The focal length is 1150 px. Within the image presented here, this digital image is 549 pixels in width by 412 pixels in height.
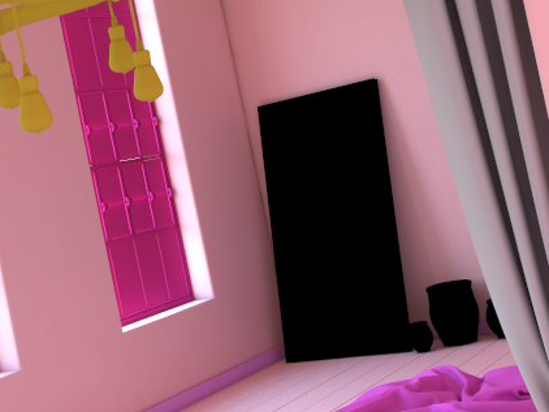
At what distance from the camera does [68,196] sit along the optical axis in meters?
8.07

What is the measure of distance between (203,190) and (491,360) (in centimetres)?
269

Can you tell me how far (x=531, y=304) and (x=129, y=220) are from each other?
6100 mm

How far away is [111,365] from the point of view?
820 centimetres

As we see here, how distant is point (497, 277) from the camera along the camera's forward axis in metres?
3.05

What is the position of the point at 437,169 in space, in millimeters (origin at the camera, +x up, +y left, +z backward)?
(299, -1313, -9435)

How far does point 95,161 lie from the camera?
871 cm

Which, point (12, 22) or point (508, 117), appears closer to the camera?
point (508, 117)

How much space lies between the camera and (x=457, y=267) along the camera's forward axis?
9477mm

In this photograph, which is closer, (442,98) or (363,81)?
(442,98)

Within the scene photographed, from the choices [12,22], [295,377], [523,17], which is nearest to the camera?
[523,17]

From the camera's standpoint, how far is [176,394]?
8.80 meters

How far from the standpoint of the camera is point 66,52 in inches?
340

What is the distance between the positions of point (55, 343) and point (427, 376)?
9.33 feet

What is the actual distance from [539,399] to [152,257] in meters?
6.34

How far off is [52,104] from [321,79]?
268 cm

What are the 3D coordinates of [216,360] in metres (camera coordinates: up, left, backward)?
(-1.24, 0.47, -9.32)

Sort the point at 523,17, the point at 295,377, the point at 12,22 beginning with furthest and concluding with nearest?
the point at 295,377 > the point at 12,22 > the point at 523,17

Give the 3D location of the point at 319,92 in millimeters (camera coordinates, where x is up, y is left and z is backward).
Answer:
(962, -378, -9798)

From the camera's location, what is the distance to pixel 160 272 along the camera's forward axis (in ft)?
30.3

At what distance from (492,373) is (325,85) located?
165 inches

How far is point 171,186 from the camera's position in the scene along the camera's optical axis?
9.48 metres

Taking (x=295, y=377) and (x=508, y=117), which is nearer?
(x=508, y=117)
